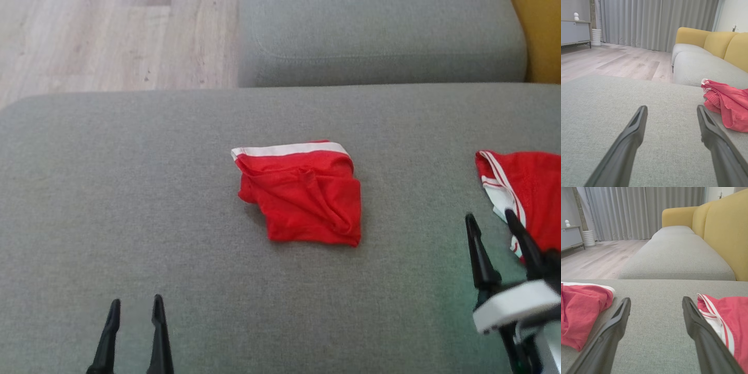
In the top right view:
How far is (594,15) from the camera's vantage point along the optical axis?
9.845 feet

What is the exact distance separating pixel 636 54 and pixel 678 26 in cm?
147.6

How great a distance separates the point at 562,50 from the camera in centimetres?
243.9

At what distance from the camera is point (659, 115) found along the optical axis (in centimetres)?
28.1

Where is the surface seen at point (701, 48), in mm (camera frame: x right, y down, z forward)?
(758, -723, 2005)

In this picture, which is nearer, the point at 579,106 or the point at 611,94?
the point at 579,106

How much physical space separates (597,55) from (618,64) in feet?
2.093

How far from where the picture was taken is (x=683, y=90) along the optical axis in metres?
0.420

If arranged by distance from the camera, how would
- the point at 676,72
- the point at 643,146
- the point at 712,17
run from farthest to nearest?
1. the point at 712,17
2. the point at 676,72
3. the point at 643,146

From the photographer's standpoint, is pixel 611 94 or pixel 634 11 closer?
pixel 611 94

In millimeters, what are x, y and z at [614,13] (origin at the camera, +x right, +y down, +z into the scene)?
(-1014, -2070, 3464)

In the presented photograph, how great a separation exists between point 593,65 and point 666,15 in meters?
2.480

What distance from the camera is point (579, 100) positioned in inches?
12.88

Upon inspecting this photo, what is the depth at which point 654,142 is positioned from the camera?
219 millimetres

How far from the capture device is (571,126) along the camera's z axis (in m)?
0.246

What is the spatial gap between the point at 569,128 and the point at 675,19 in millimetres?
3713

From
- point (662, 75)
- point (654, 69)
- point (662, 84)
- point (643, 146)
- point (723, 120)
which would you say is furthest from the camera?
point (654, 69)

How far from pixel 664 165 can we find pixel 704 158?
0.218 ft

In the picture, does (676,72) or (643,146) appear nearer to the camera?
(643,146)

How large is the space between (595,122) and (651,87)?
215 millimetres

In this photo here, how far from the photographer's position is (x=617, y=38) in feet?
12.206

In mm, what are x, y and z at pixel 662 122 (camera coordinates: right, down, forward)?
(17, 60, 262)

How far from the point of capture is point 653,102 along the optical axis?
0.327 metres
